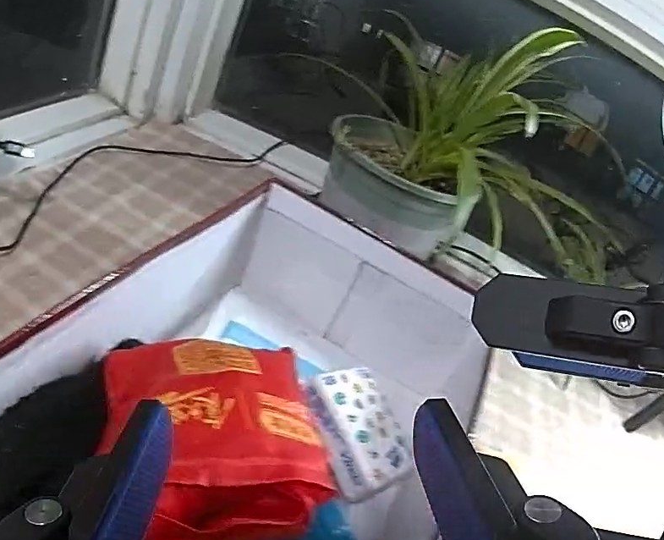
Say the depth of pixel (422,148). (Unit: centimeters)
Around 47.2 cm.

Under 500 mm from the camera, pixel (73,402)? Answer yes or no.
Yes.

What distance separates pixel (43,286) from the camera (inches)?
Estimated at 13.1 in.

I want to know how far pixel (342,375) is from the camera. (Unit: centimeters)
Pixel (342,375) sits about 30.2 cm away.

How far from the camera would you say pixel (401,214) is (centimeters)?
Looks like 44.6 cm.

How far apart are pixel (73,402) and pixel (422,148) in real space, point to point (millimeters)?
It's about 369 mm.

